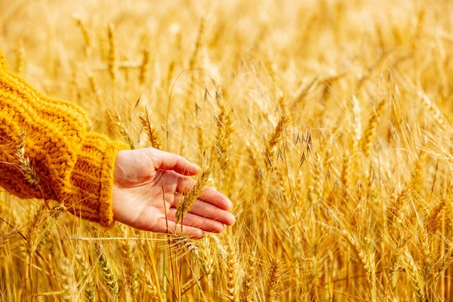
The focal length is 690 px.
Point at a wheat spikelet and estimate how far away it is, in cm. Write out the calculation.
Location: (223, 135)
Edge pixels: (223, 101), (223, 168)
Apparent span = 168 - 101 = 67 px
Actual span ≈ 9.5 cm
Depth = focal length · actual span / apparent span = 690 · 9.5 / 67 = 97.8 cm
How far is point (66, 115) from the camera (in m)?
0.938
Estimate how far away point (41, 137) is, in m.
0.924
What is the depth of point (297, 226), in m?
0.959
